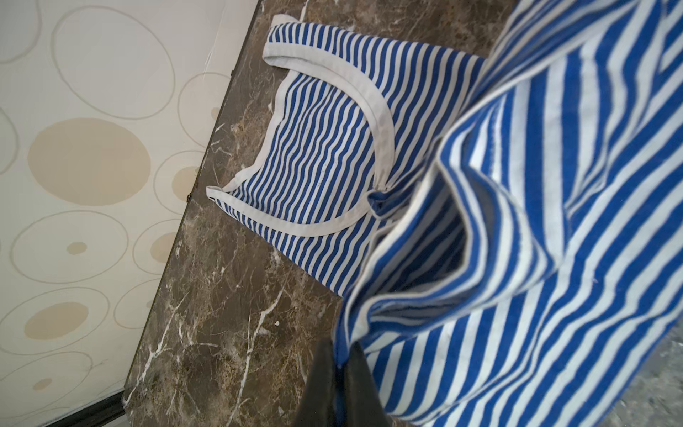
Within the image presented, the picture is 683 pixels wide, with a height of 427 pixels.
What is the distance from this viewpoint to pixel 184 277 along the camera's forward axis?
350 mm

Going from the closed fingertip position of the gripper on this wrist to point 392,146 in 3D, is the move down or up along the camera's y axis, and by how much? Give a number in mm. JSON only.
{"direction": "up", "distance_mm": 101}

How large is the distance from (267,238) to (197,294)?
0.518ft

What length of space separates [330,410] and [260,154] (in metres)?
0.264

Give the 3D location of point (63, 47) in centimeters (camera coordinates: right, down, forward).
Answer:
(-26.8, -15.1, 23.2)

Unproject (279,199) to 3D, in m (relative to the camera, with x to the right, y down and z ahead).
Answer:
(-0.065, -0.014, 0.262)

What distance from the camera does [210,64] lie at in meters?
0.331

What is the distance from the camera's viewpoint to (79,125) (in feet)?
0.866

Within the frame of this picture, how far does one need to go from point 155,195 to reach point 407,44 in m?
0.378

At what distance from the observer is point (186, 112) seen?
33.6 cm

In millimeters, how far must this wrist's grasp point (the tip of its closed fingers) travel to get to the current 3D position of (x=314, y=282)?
146

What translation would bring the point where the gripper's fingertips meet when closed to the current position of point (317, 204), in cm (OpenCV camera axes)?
(-2.1, -5.8, 14.0)

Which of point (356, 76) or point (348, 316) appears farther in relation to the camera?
point (356, 76)

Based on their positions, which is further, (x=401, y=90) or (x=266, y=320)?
(x=266, y=320)

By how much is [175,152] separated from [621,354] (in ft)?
1.518

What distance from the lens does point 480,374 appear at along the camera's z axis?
103 millimetres

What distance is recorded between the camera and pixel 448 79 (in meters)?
0.175

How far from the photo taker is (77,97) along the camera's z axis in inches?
9.98

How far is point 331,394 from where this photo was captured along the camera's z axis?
0.068 meters

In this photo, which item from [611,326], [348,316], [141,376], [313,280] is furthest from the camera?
[141,376]

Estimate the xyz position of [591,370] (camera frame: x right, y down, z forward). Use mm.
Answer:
(123, 71, 115)

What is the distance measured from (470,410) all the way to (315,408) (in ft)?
0.319

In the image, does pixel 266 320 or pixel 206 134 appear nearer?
pixel 266 320

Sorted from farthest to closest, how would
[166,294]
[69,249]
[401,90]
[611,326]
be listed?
1. [166,294]
2. [69,249]
3. [401,90]
4. [611,326]

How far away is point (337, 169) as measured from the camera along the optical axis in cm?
22.6

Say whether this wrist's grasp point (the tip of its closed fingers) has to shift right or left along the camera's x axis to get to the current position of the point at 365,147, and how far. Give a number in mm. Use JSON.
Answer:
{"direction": "right", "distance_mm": 23}

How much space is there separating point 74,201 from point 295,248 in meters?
0.284
